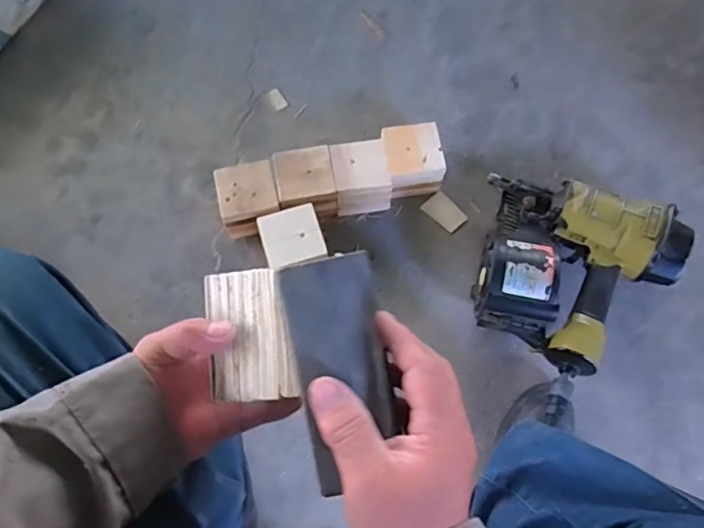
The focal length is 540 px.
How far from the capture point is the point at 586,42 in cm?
108.4

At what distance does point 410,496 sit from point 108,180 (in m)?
0.872

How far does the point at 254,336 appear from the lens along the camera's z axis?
375 mm

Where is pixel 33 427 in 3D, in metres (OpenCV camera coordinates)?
(-0.197, 0.101, 0.337)

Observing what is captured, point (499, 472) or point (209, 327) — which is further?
point (499, 472)

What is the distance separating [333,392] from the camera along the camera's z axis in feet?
1.012

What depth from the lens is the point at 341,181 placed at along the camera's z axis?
0.872 m

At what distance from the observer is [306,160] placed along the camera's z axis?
88.9 centimetres

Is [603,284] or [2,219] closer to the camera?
[603,284]

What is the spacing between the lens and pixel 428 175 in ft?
2.882

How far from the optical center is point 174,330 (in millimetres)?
370

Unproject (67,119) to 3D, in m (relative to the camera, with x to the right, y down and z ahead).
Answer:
(-0.539, -0.273, 1.030)

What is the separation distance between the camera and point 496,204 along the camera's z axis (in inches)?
36.13

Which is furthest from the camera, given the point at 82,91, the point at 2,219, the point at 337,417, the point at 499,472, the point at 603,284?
the point at 82,91

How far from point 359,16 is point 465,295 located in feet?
2.053

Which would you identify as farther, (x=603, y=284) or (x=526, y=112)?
(x=526, y=112)

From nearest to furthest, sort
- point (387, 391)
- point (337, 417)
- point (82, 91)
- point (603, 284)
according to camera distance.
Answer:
point (337, 417), point (387, 391), point (603, 284), point (82, 91)

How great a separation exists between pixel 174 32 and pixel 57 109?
0.271m

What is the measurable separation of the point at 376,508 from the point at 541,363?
607 millimetres

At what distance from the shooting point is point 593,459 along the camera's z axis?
1.880 ft

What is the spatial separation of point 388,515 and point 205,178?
793 mm

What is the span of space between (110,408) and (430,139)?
682mm

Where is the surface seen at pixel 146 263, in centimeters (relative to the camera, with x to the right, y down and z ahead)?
(-34.2, -0.1, 90.8)
